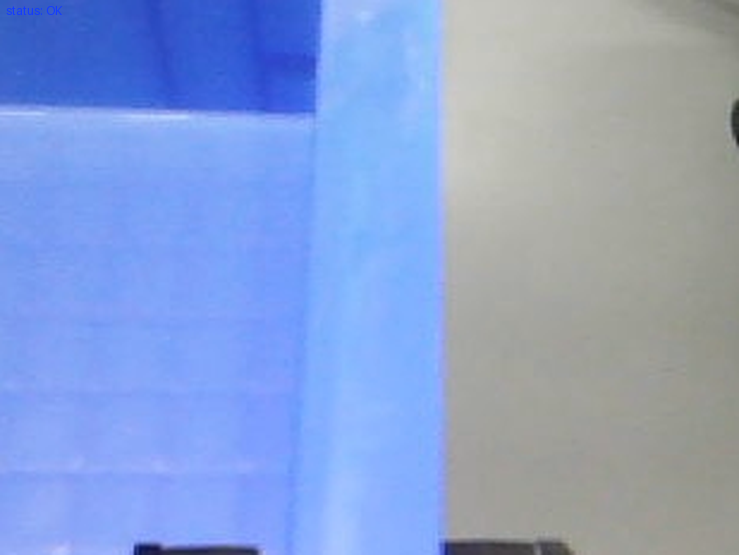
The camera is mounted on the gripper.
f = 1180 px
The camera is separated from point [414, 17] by 177 millimeters.
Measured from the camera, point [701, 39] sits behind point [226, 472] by 1371 millimeters.
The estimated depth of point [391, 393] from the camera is 127 millimeters.
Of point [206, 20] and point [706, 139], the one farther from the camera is point [706, 139].
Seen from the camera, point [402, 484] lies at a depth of 117 millimeters.
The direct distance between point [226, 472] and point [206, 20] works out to 114 millimeters.
